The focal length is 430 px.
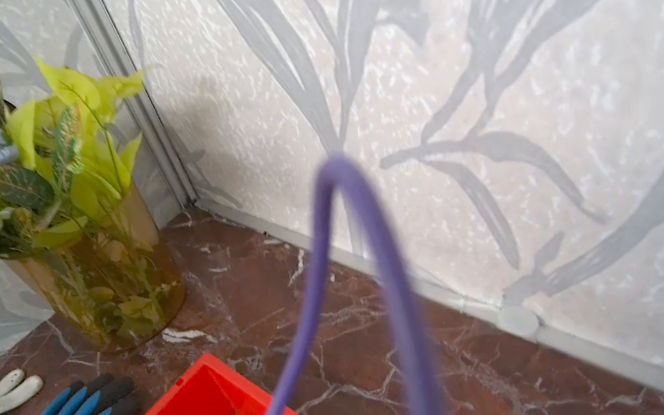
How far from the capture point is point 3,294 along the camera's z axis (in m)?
0.631

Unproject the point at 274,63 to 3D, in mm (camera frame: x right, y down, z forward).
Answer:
(-65, -145, 499)

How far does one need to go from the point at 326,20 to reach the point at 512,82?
179 millimetres

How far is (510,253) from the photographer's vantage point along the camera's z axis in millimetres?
430

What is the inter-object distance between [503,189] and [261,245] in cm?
35.2

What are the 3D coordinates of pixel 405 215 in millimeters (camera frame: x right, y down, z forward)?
(83, 11, 497)

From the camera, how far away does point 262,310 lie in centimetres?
52.9

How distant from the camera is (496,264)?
0.448m

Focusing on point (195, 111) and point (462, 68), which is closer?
point (462, 68)

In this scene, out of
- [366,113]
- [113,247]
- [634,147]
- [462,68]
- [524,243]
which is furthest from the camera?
[113,247]

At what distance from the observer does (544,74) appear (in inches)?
12.98

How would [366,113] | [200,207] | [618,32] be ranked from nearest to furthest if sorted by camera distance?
[618,32] < [366,113] < [200,207]

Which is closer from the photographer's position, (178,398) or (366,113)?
(178,398)

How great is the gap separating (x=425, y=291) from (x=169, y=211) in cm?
50.2

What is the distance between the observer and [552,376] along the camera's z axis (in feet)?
1.245

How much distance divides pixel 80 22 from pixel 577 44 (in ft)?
2.142

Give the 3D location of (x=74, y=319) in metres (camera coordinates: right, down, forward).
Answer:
(-0.319, 0.131, 0.518)

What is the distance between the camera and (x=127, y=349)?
0.527 meters

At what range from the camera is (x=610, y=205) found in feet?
1.136

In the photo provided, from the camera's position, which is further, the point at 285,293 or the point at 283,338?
the point at 285,293

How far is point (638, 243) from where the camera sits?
347mm

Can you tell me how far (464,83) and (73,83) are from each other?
386mm

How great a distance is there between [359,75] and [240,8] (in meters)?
0.155
